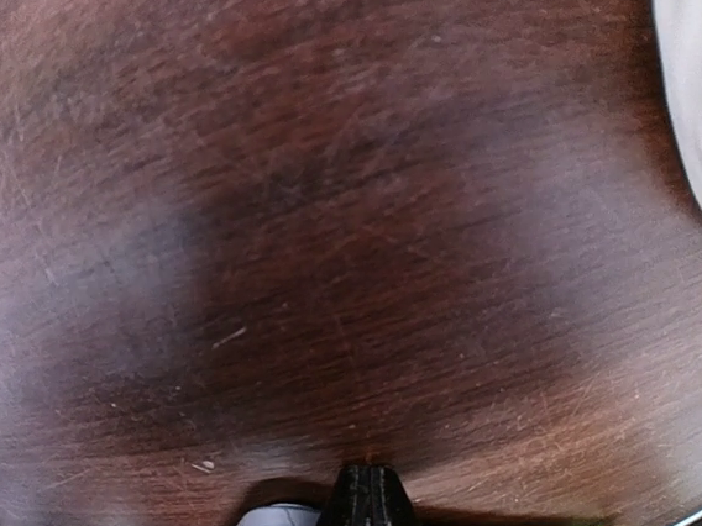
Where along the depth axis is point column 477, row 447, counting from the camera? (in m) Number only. 0.088
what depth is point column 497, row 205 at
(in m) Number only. 0.060
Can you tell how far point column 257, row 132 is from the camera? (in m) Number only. 0.054
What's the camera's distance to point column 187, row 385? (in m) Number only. 0.075
